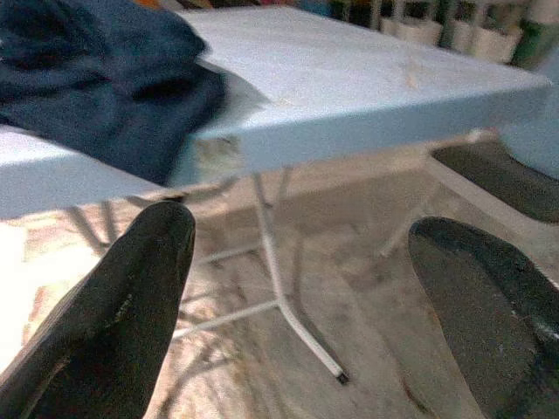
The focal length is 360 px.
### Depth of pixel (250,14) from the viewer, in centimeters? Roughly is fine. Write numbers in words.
Eighty-two centimetres

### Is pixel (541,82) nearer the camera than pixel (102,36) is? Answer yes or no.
No

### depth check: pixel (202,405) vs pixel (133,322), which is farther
Pixel (202,405)

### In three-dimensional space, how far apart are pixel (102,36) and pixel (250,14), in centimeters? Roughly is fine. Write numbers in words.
Sixty-four centimetres

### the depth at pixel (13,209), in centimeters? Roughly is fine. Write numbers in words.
Twenty-three centimetres

